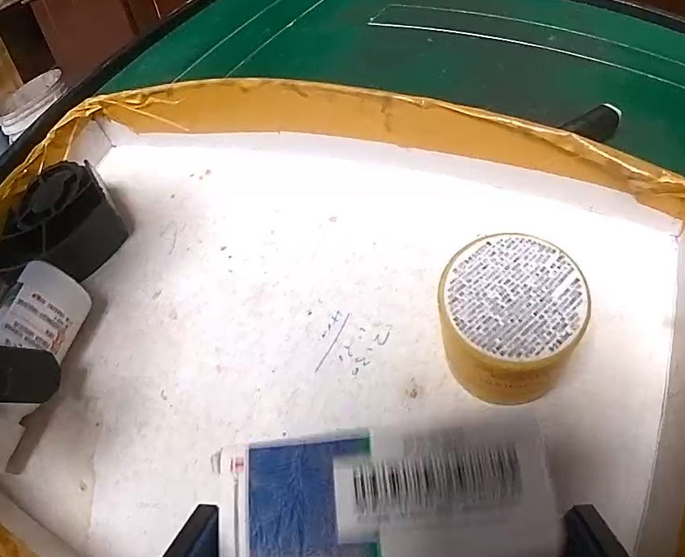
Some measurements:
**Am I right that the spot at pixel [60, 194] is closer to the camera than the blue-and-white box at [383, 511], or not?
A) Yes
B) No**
B

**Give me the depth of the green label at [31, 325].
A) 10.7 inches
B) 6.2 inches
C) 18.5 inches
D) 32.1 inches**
B

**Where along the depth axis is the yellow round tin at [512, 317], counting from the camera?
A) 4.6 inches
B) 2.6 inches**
A

